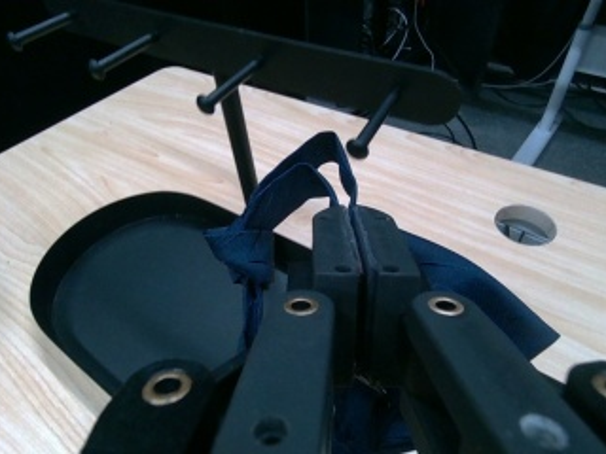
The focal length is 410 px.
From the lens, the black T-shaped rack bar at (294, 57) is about 18 centimetres away.
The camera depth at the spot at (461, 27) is 152 centimetres.
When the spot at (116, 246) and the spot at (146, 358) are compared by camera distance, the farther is the spot at (116, 246).
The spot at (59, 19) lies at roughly 24 centimetres from the camera.
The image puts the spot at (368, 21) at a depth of 161 centimetres.
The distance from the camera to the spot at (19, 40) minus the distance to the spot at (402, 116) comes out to 5 centimetres.
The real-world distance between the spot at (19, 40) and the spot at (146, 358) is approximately 21 centimetres.
